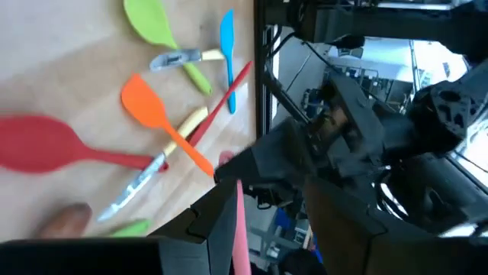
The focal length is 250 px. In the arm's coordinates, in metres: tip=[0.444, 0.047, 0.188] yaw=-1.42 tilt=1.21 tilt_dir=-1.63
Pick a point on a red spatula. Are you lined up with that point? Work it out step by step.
Red spatula: pixel (41, 144)
Going straight down, the gripper lands at: (14, 120)
Error right in the picture ≈ 0.008 m
Error up in the picture ≈ -0.023 m
Picture right, in the arm's axes = (cos(yaw), sin(yaw)) = (cos(-1.42), sin(-1.42)) = (0.150, -0.989)
Picture up, in the arm's axes = (-sin(yaw), cos(yaw)) = (0.989, 0.150)
Move = error right · picture right + error up · picture up = 0.008 · (0.150, -0.989) + (-0.023) · (0.989, 0.150) = (-0.022, -0.011) m
Target = tip + move = (0.444, 0.047) + (-0.022, -0.011) = (0.422, 0.036) m
Length of the move = √((-0.022)² + (-0.011)²) = 0.025 m
Lined up (within 0.02 m)? 0.025 ≥ 0.02, so no
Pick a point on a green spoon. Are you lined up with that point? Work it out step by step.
Green spoon: pixel (145, 11)
Going straight down, the gripper lands at: (14, 120)
Error right in the picture ≈ 0.135 m
Error up in the picture ≈ 0.056 m
Picture right, in the arm's axes = (cos(yaw), sin(yaw)) = (cos(-1.42), sin(-1.42)) = (0.150, -0.989)
Picture up, in the arm's axes = (-sin(yaw), cos(yaw)) = (0.989, 0.150)
Move = error right · picture right + error up · picture up = 0.135 · (0.150, -0.989) + 0.056 · (0.989, 0.150) = (0.076, -0.125) m
Target = tip + move = (0.444, 0.047) + (0.076, -0.125) = (0.520, -0.078) m
Length of the move = √(0.076² + (-0.125)²) = 0.146 m
Lined up (within 0.02 m)? 0.146 ≥ 0.02, so no
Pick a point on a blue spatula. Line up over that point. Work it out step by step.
Blue spatula: pixel (227, 21)
Going straight down, the gripper lands at: (14, 120)
Error right in the picture ≈ 0.277 m
Error up in the picture ≈ 0.034 m
Picture right, in the arm's axes = (cos(yaw), sin(yaw)) = (cos(-1.42), sin(-1.42)) = (0.150, -0.989)
Picture up, in the arm's axes = (-sin(yaw), cos(yaw)) = (0.989, 0.150)
Move = error right · picture right + error up · picture up = 0.277 · (0.150, -0.989) + 0.034 · (0.989, 0.150) = (0.075, -0.269) m
Target = tip + move = (0.444, 0.047) + (0.075, -0.269) = (0.519, -0.222) m
Length of the move = √(0.075² + (-0.269)²) = 0.279 m
Lined up to begin with (within 0.02 m)? 0.279 ≥ 0.02, so no
